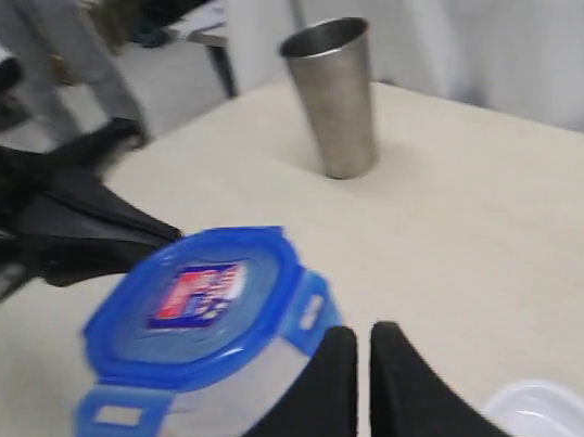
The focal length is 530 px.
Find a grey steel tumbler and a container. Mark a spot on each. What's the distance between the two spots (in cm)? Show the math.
Grey steel tumbler: pixel (326, 56), depth ~ 47.9 cm
Container: pixel (213, 325), depth ~ 20.1 cm
Offset across the image ~ 19.8 cm
Depth offset = 47.9 - 20.1 = 27.8 cm
Straight-line distance = sqrt(offset across the image**2 + depth offset**2) = sqrt(19.8**2 + 27.8**2) = 34.1 cm
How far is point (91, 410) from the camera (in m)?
0.190
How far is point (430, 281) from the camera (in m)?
0.436
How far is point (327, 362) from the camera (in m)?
0.095
